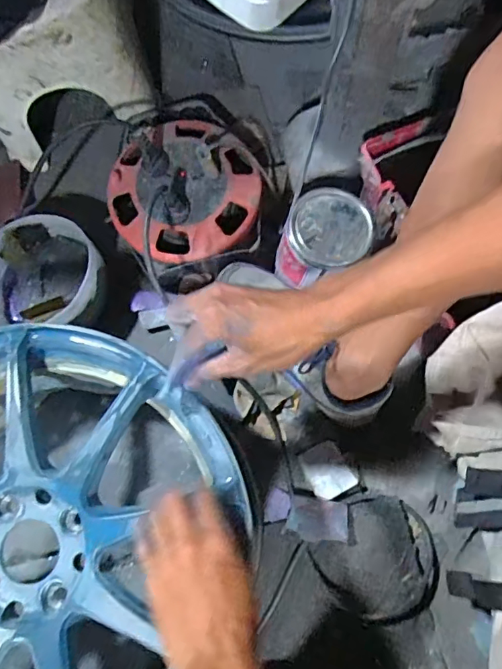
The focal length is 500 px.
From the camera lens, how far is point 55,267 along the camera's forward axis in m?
0.690

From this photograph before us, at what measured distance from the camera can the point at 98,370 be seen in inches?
20.81

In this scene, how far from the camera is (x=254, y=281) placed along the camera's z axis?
65.3 centimetres

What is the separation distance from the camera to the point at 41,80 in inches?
23.72

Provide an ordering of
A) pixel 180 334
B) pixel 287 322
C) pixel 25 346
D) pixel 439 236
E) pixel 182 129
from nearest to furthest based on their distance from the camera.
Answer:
pixel 439 236, pixel 287 322, pixel 180 334, pixel 25 346, pixel 182 129

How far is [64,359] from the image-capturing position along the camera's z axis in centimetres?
52.6

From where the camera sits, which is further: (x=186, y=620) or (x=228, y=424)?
(x=228, y=424)

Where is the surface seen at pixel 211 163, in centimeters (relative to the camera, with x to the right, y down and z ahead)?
(-4.9, -20.8, 61.6)

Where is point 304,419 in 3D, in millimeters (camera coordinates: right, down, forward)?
(69, 111, 653)

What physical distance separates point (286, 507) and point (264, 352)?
32.2 centimetres

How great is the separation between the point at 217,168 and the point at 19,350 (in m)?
0.314

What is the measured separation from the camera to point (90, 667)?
2.005ft

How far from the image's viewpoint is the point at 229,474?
0.464 meters

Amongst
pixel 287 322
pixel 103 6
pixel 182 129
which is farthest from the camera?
pixel 182 129

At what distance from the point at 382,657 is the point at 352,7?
2.338ft

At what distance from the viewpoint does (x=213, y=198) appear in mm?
641

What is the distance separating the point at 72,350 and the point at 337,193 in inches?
14.08

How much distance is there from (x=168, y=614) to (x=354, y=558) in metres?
0.327

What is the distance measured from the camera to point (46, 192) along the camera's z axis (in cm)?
75.8

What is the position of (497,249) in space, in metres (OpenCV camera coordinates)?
(0.153, -0.053, 0.313)

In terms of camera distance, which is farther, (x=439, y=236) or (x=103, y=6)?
(x=103, y=6)

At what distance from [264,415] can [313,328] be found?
1.017 feet

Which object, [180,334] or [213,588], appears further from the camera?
[180,334]
